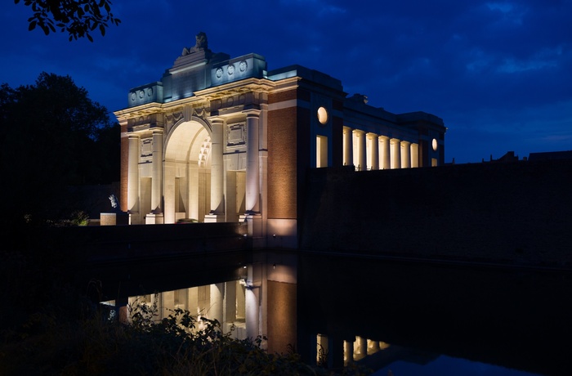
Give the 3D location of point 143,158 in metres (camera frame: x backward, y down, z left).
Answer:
(-35.31, -2.24, 10.69)

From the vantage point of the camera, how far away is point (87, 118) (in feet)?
147

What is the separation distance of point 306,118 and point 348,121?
966cm

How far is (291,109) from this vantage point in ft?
87.4

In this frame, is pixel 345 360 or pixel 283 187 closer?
pixel 345 360

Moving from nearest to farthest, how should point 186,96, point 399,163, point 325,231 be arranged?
point 325,231, point 186,96, point 399,163

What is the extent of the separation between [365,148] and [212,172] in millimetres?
14258

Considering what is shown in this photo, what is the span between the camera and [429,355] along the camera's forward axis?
8023 mm

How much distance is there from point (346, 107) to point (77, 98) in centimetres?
2562

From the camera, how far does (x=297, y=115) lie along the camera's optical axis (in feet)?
86.6

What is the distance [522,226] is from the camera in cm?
1875

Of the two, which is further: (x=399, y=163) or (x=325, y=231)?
(x=399, y=163)

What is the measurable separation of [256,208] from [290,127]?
4966 millimetres

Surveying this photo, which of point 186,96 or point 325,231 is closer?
point 325,231

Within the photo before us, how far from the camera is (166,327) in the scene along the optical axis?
6.80 metres

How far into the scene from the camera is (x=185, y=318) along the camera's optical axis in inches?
259

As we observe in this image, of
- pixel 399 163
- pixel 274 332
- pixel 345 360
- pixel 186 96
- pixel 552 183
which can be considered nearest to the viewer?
pixel 345 360

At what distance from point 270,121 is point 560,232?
15995 millimetres

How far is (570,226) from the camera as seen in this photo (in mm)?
17703

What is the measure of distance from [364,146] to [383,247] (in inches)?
654

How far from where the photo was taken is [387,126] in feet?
131

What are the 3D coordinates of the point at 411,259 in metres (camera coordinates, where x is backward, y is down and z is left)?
(-21.06, 3.20, -5.61)

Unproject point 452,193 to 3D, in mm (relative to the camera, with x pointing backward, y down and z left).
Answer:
(-20938, 236, -7391)
